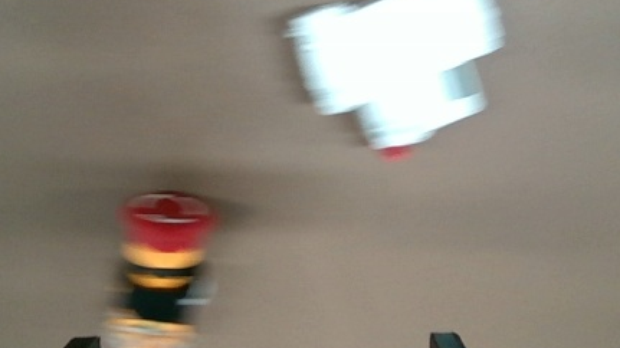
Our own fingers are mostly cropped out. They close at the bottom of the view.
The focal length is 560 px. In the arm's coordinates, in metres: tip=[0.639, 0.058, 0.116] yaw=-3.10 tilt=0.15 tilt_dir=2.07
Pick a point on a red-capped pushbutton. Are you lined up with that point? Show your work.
Red-capped pushbutton: at (170, 222)
Going straight down, the gripper lands at: (262, 200)
Gap right in the picture ~ -0.041 m
Gap up in the picture ~ 0.002 m
Picture right, in the arm's axes = (cos(yaw), sin(yaw)) = (cos(-3.10), sin(-3.10)) = (-0.999, -0.042)
Picture up, in the arm's axes = (-sin(yaw), cos(yaw)) = (0.042, -0.999)
Move = gap right * picture right + gap up * picture up = -0.041 * (-0.999, -0.042) + 0.002 * (0.042, -0.999) = (0.041, 0.000) m
Goal = tip + move = (0.639, 0.058) + (0.041, 0.000) = (0.680, 0.058) m
Distance to move = sqrt(0.041**2 + 0.000**2) = 0.041 m
Lined up (within 0.02 m)? 0.041 >= 0.02, so no
